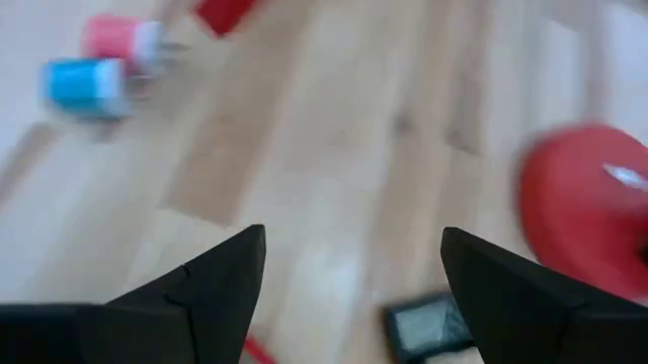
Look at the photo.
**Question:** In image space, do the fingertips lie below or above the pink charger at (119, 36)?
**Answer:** below

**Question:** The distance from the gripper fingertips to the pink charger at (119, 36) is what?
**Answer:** 191 millimeters

